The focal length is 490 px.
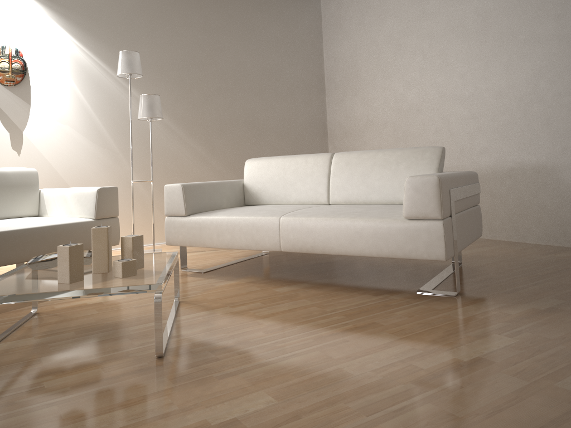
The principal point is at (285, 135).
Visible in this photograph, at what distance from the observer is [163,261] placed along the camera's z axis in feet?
7.18

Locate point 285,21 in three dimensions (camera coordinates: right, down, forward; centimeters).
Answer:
(0, -131, 558)

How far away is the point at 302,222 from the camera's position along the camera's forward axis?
8.53 feet

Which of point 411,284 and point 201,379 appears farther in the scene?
point 411,284

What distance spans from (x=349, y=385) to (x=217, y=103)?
386cm

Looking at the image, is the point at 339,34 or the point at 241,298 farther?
the point at 339,34

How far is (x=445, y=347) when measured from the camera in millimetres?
1671

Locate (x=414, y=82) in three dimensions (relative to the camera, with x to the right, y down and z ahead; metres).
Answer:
(1.23, -0.51, 4.66)

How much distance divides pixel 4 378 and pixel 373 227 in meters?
1.60

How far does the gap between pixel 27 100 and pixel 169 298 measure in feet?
8.13

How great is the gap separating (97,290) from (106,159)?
2.85 meters

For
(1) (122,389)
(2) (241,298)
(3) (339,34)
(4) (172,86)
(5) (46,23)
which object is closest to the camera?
(1) (122,389)

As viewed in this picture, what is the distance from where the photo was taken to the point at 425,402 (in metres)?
1.29

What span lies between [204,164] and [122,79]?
1.12 metres

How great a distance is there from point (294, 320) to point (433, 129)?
2876 mm

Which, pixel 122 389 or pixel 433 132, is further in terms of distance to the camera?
pixel 433 132

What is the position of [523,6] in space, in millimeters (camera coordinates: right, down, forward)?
(1827, -989, 3743)

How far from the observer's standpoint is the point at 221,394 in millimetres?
1394

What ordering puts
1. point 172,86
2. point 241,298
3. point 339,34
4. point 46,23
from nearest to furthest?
point 241,298
point 46,23
point 172,86
point 339,34

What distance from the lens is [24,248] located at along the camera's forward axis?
2.71 m

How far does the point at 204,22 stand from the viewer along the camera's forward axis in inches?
198

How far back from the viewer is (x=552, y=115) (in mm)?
3559

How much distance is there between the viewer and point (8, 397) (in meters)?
1.44
